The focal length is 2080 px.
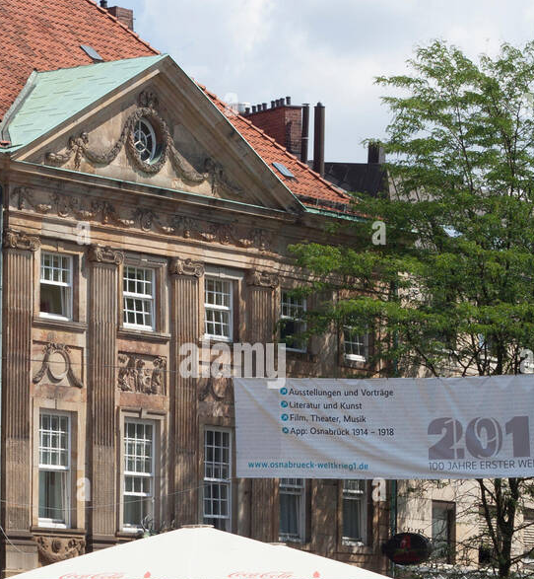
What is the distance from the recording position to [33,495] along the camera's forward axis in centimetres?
4061

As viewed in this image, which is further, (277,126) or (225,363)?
(277,126)

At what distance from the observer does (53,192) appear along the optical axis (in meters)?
41.7

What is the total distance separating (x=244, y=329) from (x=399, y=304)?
11.2ft

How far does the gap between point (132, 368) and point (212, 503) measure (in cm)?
373

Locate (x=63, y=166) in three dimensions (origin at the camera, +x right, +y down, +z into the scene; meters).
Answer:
(-4.08, -2.47, 41.93)

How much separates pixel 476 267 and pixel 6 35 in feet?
37.4

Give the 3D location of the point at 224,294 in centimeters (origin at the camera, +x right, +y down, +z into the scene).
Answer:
(-94, 11, 4559)

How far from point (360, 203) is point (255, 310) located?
141 inches

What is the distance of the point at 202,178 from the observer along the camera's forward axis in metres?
45.0

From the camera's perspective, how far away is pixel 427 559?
46.3 meters

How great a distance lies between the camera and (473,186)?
4541 centimetres

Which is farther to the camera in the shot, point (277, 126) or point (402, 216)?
point (277, 126)

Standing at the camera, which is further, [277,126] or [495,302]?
[277,126]

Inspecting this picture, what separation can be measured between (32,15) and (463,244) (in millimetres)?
11304

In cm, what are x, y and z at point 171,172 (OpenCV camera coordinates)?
(-202, -248, 4434)

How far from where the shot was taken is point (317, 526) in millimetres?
46985

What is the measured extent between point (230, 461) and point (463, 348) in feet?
18.6

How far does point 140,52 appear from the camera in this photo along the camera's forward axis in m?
49.7

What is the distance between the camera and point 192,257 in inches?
1752

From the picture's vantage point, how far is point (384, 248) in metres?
47.2
